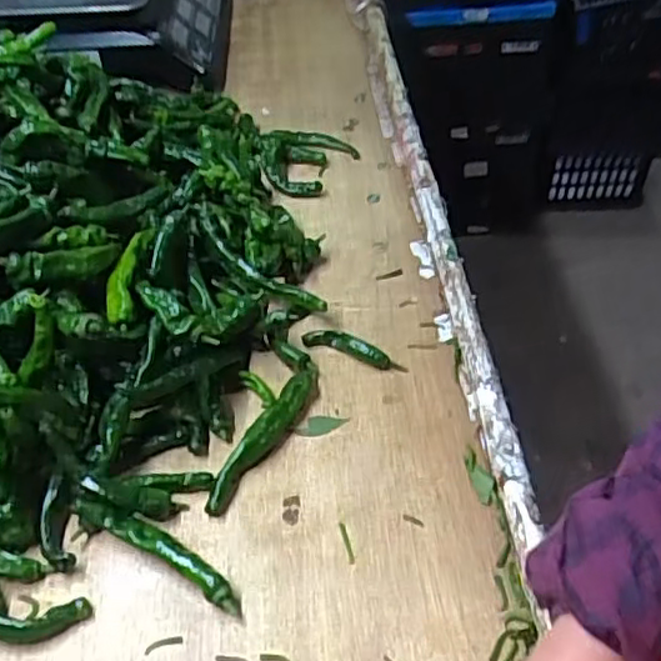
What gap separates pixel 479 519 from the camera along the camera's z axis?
61.6 centimetres

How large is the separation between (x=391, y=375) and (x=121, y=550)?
0.28m

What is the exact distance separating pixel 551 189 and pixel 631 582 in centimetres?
199.0

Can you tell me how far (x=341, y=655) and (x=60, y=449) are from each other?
269 millimetres

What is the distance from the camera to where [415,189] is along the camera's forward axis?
0.92 m

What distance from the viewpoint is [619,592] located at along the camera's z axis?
34.1 centimetres

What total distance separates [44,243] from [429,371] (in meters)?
0.37

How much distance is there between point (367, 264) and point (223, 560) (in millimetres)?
372

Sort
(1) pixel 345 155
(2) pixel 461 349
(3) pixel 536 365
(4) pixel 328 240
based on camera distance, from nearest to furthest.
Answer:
1. (2) pixel 461 349
2. (4) pixel 328 240
3. (1) pixel 345 155
4. (3) pixel 536 365

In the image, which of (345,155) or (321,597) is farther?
(345,155)

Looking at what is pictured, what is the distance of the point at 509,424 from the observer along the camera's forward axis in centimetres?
64.4

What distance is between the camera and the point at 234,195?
31.98 inches

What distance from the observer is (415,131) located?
1001 mm

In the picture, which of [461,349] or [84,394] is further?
[461,349]

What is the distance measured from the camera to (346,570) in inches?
23.24

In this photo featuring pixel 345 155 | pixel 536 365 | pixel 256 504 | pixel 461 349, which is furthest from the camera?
pixel 536 365

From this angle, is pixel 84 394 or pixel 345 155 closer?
pixel 84 394

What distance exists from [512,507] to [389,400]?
16.3cm

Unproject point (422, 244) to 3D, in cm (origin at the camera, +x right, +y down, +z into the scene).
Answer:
(10.5, -9.8, 85.8)

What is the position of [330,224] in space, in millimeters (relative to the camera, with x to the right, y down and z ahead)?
(0, -126, 897)

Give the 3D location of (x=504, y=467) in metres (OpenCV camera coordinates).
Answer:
(0.144, 0.114, 0.626)

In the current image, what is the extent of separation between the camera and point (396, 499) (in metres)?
0.63

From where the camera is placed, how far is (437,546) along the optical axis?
0.60 meters
